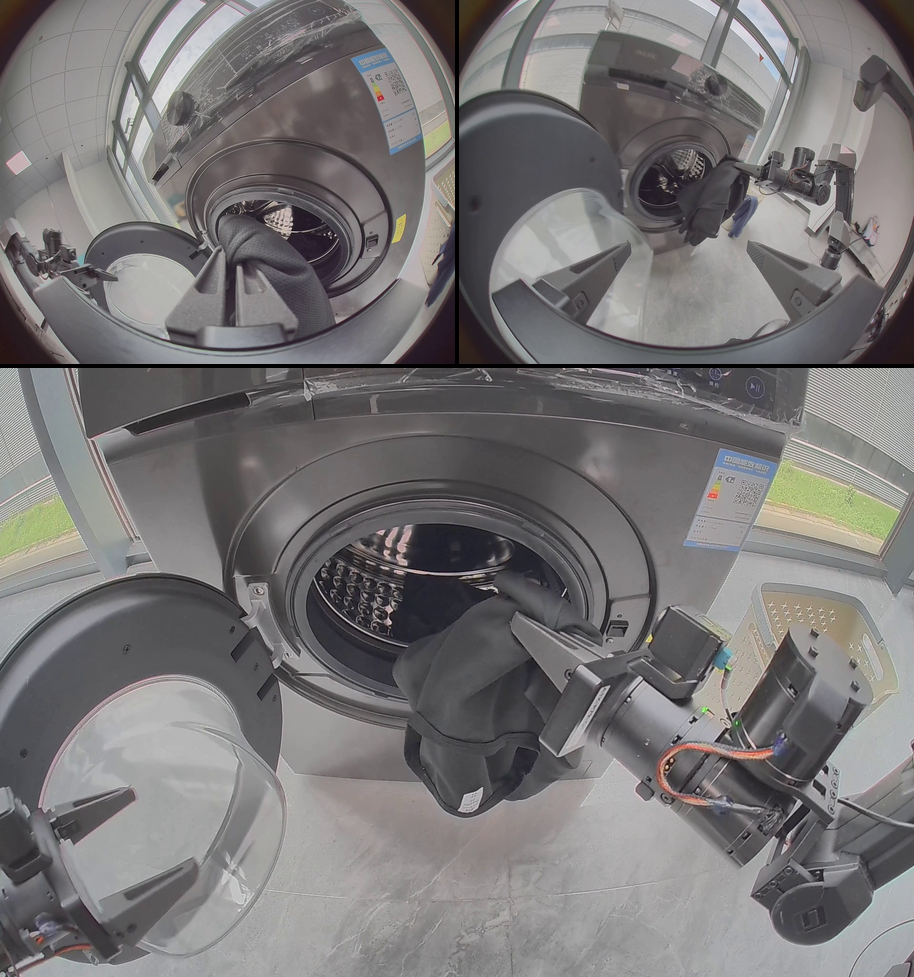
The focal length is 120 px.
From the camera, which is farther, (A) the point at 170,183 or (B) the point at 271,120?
(A) the point at 170,183

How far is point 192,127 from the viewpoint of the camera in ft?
0.607

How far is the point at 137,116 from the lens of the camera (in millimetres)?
1524

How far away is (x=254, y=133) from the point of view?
0.148 meters

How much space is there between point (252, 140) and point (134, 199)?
396.6 cm

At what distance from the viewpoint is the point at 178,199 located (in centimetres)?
32.4

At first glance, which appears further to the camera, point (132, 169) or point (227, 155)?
point (132, 169)

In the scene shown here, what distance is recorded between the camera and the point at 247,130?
150 millimetres

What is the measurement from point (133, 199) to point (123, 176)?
745 millimetres

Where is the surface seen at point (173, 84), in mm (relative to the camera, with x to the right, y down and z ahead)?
(-594, -1067, 1057)

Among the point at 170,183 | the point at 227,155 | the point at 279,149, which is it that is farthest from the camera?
the point at 170,183

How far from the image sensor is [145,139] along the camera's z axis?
167.3 cm

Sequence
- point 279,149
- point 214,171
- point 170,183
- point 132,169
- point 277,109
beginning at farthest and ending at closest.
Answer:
1. point 132,169
2. point 170,183
3. point 214,171
4. point 279,149
5. point 277,109

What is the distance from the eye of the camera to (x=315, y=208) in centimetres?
14.6

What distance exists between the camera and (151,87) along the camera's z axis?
3.938 ft

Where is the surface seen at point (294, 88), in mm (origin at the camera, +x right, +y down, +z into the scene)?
(71, -99, 101)

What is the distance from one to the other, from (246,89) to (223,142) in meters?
0.077

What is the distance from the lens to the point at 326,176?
128 mm

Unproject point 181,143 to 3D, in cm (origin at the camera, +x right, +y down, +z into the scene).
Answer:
(-8.5, -6.9, 21.3)

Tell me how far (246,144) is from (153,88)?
184.3 centimetres

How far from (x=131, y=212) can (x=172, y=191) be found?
12.411ft

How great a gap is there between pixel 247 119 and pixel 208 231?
0.291 metres
